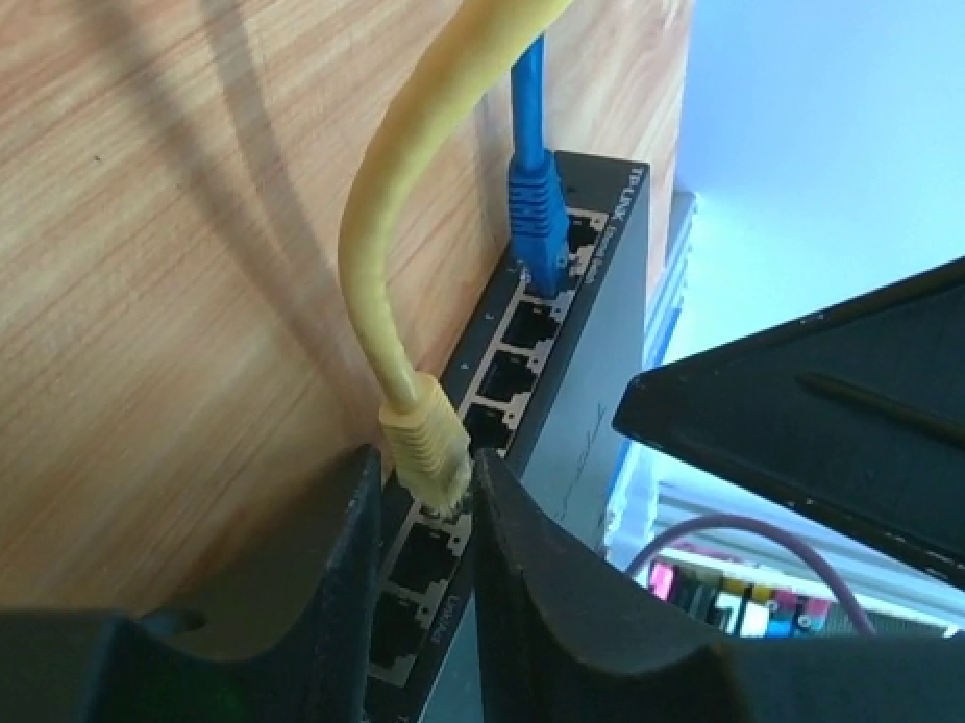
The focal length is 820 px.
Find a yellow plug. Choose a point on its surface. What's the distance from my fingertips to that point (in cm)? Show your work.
Where the fingertips would meet: pixel (422, 472), depth ≈ 14.9 cm
Yellow plug: pixel (430, 442), depth ≈ 13.8 cm
Forward = object depth − fingertip depth = 13.8 − 14.9 = -1.1 cm
Right of the fingertips ≈ 0.1 cm
Down from the fingertips ≈ -0.7 cm
Straight-line distance = √(forward² + right² + down²) = √((-1.1)² + 0.1² + (-0.7)²) = 1.3 cm
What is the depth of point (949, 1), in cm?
36.5
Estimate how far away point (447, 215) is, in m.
0.161
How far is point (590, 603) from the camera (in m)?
0.081
